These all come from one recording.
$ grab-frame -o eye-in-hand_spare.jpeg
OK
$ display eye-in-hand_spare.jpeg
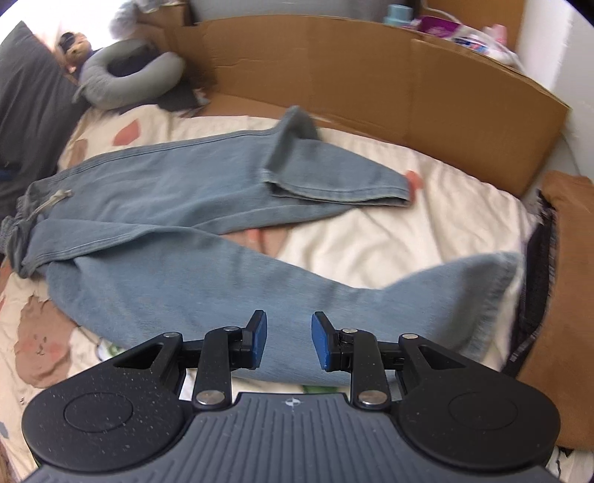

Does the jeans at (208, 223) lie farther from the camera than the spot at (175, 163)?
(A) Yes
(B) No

(B) No

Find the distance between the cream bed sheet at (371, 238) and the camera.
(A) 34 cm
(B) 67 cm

(A) 34 cm

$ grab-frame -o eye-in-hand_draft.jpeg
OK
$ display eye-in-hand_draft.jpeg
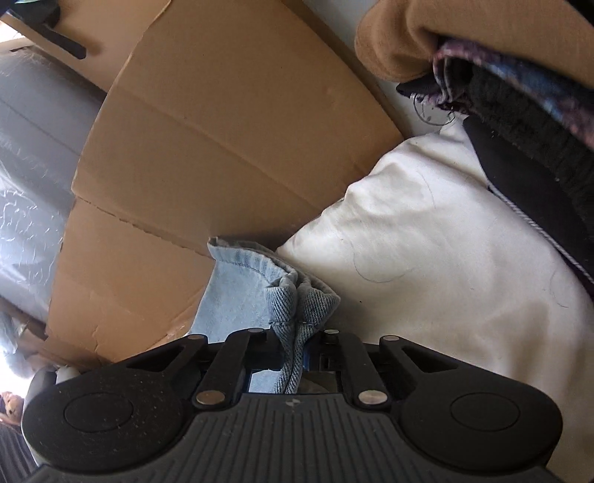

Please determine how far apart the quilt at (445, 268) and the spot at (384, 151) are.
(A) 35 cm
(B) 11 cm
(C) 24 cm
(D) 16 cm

(B) 11 cm

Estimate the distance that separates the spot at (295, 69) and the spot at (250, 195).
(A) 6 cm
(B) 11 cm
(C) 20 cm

(B) 11 cm

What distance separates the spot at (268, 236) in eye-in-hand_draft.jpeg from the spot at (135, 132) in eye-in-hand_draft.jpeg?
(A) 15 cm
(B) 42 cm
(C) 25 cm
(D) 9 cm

(A) 15 cm

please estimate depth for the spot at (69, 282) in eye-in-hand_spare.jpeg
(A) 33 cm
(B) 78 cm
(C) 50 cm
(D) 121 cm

(A) 33 cm

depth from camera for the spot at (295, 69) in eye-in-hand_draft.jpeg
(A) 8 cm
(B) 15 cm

(B) 15 cm

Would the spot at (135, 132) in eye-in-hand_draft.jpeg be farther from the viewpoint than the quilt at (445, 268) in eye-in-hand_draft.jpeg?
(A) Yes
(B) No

(A) Yes

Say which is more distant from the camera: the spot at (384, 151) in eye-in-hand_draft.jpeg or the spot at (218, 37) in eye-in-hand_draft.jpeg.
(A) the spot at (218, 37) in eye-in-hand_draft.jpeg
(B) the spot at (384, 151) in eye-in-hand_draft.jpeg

(B) the spot at (384, 151) in eye-in-hand_draft.jpeg

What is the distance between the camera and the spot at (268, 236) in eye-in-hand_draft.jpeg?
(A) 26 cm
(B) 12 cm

(A) 26 cm

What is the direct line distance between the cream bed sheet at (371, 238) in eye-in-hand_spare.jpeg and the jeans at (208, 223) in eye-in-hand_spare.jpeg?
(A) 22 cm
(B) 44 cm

(A) 22 cm

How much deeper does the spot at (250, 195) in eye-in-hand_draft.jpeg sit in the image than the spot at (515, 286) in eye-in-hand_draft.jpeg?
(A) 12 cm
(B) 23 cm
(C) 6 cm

(A) 12 cm

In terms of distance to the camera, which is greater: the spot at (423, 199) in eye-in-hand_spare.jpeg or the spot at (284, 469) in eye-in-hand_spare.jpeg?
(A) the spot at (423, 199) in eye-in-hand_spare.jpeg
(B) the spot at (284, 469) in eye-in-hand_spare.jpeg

(A) the spot at (423, 199) in eye-in-hand_spare.jpeg

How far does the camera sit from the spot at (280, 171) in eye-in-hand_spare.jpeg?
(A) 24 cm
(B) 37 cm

(B) 37 cm

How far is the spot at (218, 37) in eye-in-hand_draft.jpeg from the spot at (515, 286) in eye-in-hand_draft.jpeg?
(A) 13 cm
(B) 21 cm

(B) 21 cm

